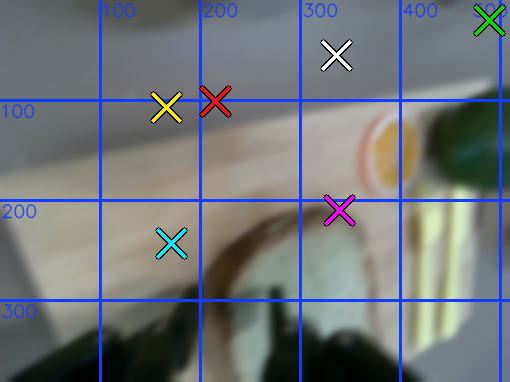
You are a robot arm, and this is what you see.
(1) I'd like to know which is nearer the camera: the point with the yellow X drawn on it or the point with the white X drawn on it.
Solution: the point with the yellow X drawn on it
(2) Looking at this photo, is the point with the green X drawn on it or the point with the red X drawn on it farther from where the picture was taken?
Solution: the point with the green X drawn on it
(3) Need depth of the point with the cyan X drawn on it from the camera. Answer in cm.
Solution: 15.3 cm
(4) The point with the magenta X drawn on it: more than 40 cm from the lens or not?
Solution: no
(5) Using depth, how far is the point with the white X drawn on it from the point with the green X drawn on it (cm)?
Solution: 16.6 cm
